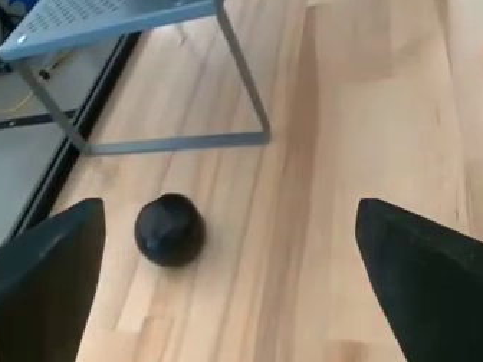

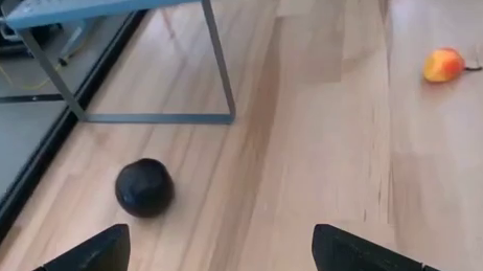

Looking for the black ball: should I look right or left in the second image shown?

left

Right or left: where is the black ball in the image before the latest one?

left

